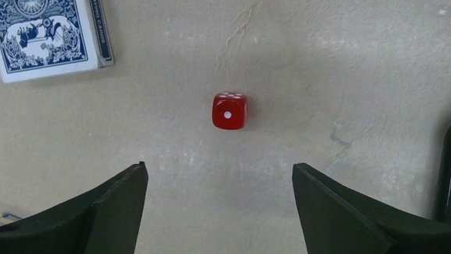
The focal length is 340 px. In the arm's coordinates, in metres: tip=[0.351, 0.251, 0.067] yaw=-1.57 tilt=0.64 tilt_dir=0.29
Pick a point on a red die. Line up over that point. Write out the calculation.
Red die: pixel (229, 107)
Where the gripper would land: (238, 135)
Error right in the picture: about -0.003 m
Error up in the picture: about 0.020 m
Picture right, in the arm's axes = (cos(yaw), sin(yaw)) = (cos(-1.57), sin(-1.57)) = (0.001, -1.000)
Picture up, in the arm's axes = (-sin(yaw), cos(yaw)) = (1.000, 0.001)
Move = error right * picture right + error up * picture up = -0.003 * (0.001, -1.000) + 0.020 * (1.000, 0.001) = (0.020, 0.003) m
Target = tip + move = (0.351, 0.251) + (0.020, 0.003) = (0.371, 0.254) m
Distance to move = sqrt(0.020^2 + 0.003^2) = 0.02022 m
Lined up to begin with (within 0.02 m)? 0.02022 >= 0.02, so no
